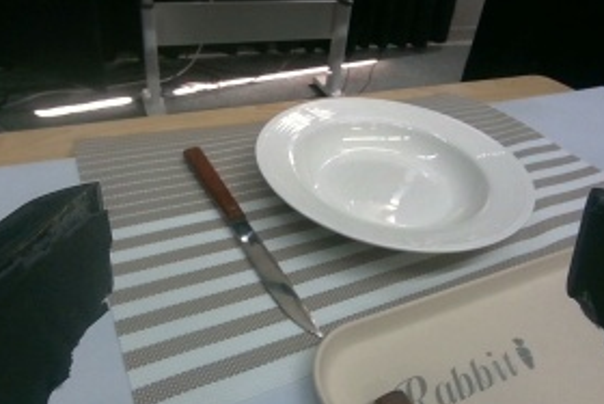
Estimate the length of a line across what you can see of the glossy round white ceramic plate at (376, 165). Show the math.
Actual size ~ 20.6 cm
Opposite edges: (257, 141), (531, 209)
Size in pixels = sqrt((531 - 257)**2 + (209 - 141)**2) = 282 px
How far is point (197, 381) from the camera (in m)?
0.236
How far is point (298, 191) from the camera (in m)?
0.332
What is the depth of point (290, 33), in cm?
181.7
